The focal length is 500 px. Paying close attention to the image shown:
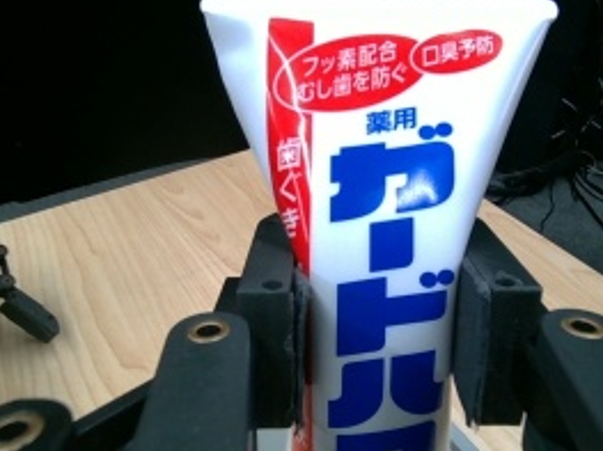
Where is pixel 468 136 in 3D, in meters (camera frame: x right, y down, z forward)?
(0.026, -0.014, 0.075)

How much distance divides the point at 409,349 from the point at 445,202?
0.026 meters

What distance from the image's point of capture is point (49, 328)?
342mm

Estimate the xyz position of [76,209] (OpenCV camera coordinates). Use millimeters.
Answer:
(-210, -15, 476)

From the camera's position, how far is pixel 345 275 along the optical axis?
8.1cm

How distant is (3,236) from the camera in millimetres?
447

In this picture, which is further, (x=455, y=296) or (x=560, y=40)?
(x=560, y=40)

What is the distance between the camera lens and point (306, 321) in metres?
0.084

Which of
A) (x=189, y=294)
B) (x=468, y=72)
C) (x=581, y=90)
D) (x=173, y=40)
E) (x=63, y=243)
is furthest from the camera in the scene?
(x=581, y=90)

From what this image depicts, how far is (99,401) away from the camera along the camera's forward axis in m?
0.319

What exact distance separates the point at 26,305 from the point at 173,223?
14.8cm

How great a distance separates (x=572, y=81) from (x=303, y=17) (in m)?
1.800

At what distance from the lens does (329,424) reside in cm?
8.8

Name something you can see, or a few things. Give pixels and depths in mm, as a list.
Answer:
- tube (381,271): 80 mm

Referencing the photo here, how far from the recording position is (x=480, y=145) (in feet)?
0.249

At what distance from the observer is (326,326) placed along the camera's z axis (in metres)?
0.083

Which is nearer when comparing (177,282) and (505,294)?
(505,294)

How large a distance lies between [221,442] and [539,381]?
46 mm
